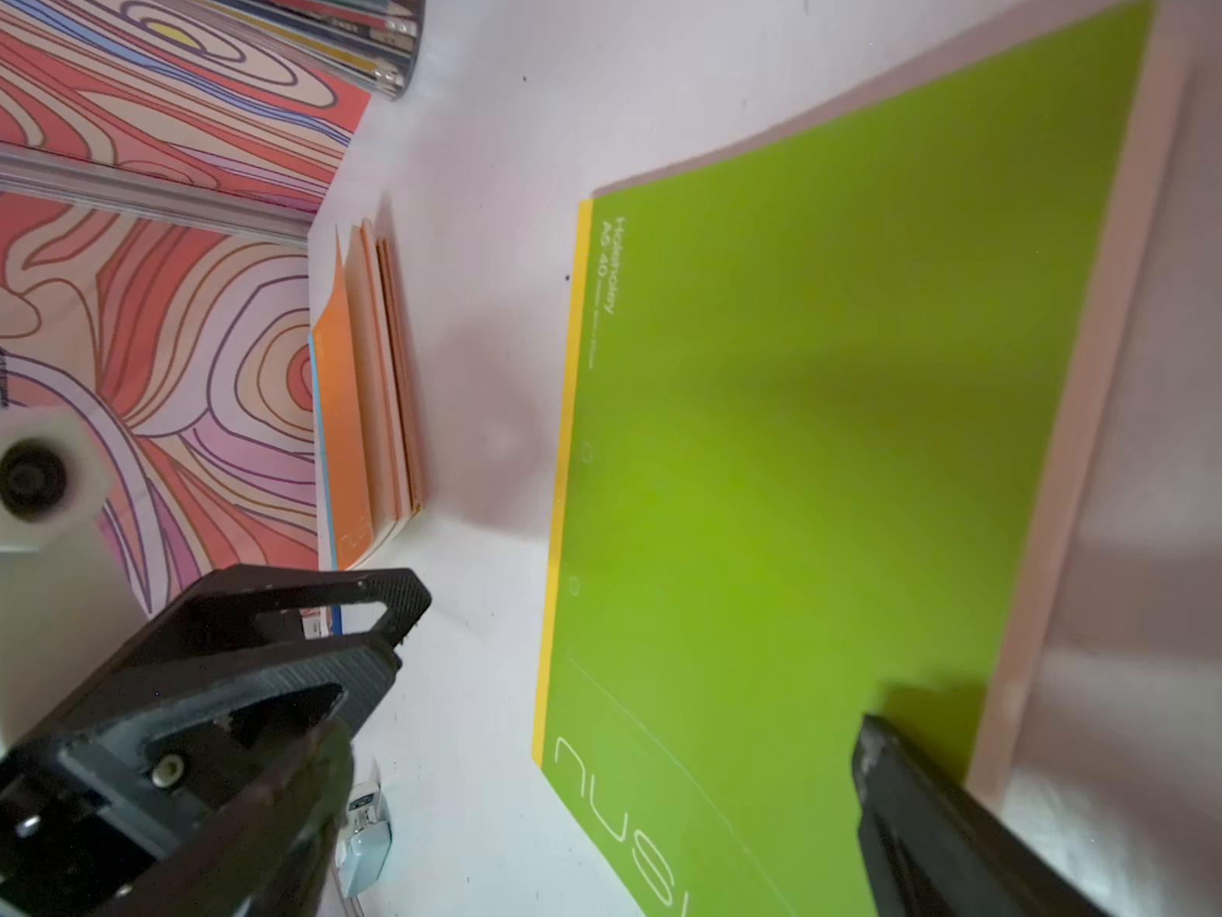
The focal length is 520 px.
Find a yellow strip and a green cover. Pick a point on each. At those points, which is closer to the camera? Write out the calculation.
Yellow strip: at (587, 208), depth: about 19.1 cm
Green cover: at (828, 301), depth: about 11.6 cm
Comparison: 11.6 < 19.1
Answer: green cover
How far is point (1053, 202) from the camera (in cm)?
8.6
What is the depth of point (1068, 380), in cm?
8.6
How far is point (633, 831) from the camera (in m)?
0.177
